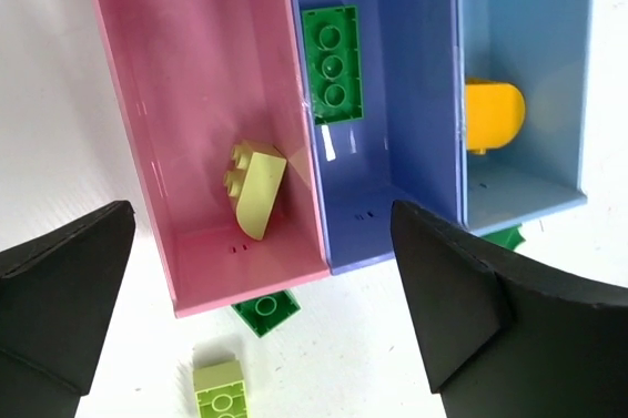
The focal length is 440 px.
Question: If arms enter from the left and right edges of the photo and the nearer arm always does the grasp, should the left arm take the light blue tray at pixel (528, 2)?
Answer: no

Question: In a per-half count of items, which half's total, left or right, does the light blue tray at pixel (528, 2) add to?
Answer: right

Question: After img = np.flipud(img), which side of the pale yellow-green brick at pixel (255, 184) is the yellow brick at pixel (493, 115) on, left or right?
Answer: right

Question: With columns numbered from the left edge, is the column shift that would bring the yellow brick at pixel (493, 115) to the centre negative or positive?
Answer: negative

